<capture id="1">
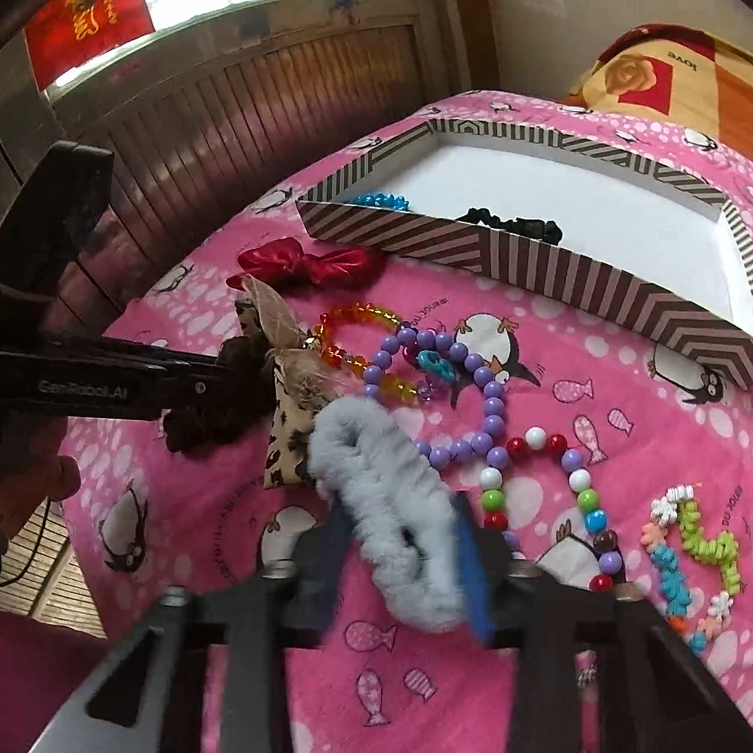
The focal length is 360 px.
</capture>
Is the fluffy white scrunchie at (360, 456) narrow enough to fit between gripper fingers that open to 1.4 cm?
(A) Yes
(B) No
(B)
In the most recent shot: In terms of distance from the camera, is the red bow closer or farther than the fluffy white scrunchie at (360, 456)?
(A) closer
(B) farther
(B)
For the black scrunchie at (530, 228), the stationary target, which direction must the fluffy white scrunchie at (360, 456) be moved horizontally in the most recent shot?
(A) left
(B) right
(B)
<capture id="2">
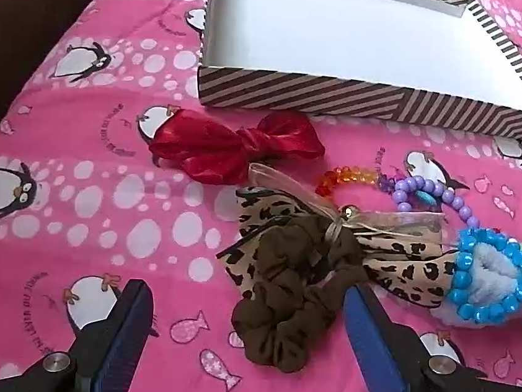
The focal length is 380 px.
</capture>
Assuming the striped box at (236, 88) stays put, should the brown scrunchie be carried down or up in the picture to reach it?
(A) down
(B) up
(B)
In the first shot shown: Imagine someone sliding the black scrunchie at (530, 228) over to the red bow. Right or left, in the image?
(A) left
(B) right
(A)
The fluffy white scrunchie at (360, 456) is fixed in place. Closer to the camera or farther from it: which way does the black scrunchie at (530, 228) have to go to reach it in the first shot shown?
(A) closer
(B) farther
(A)
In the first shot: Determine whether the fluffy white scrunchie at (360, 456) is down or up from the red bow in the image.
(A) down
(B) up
(A)
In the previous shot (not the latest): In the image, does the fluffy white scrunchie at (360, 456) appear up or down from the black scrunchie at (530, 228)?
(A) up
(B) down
(B)
